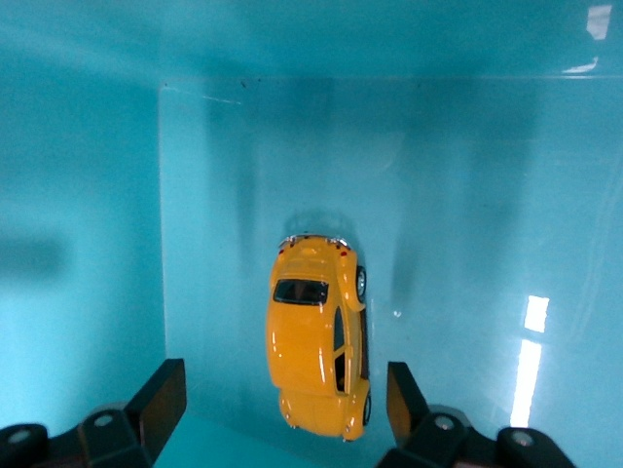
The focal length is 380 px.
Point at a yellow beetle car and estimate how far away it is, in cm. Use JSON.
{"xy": [316, 336], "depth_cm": 16.4}
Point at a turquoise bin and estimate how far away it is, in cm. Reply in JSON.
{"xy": [178, 136], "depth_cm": 22.0}
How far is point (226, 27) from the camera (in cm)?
13.2
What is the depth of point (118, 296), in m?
0.217
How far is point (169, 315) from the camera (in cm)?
25.1
